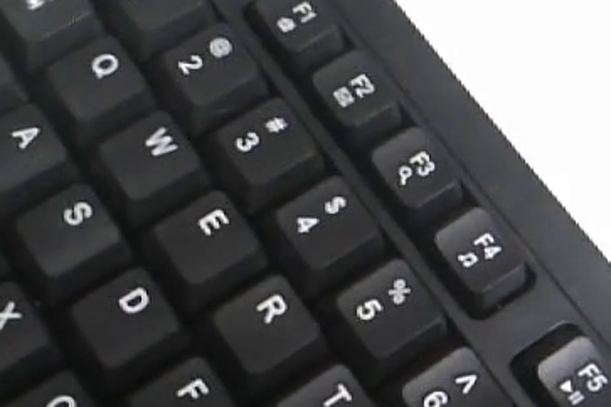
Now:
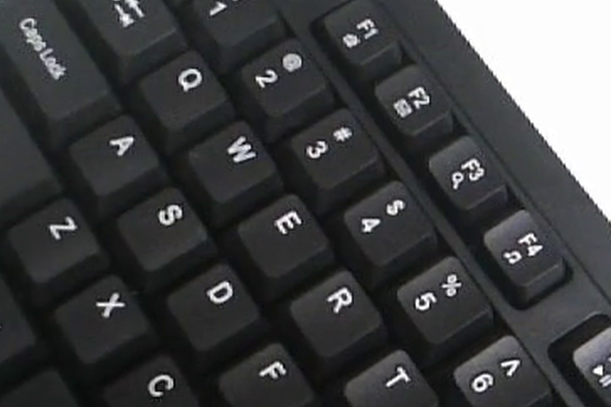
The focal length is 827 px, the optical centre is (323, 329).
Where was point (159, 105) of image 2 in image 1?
[68, 93]
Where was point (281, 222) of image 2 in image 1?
[206, 222]
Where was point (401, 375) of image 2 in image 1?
[342, 394]
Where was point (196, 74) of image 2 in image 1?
[111, 60]
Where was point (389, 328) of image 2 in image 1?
[328, 340]
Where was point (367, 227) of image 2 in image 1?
[304, 227]
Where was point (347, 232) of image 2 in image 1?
[281, 233]
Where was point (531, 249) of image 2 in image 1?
[488, 251]
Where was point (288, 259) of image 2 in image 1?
[213, 263]
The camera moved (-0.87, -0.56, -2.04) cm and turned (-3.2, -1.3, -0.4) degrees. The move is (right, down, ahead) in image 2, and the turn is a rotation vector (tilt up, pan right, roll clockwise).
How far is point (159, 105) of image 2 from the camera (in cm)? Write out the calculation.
In image 1: (68, 93)
Lens distortion: small
Corrected for the turn = (68, 93) rotated by (3.2, 1.3, 0.4) degrees = (86, 42)
Disparity in x = 86 - 159 = -73 px
Pixels from centre = 86 - 323 = -237 px
Depth = (focal length * move right - pixels from centre * move ahead) / disparity = (827 * (-0.87) - (-237) * (-2.04)) / (-73) = (-719.49 - 483.48) / (-73) = -1202.97 / (-73) = 16.5 cm
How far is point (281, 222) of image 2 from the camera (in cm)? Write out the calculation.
In image 1: (206, 222)
Lens distortion: small
Corrected for the turn = (206, 222) rotated by (3.2, 1.3, 0.4) degrees = (225, 174)
Disparity in x = 225 - 281 = -56 px
Pixels from centre = 225 - 323 = -98 px
Depth = (focal length * move right - pixels from centre * move ahead) / disparity = (827 * (-0.87) - (-98) * (-2.04)) / (-56) = (-719.49 - 199.92) / (-56) = -919.41 / (-56) = 16.4 cm
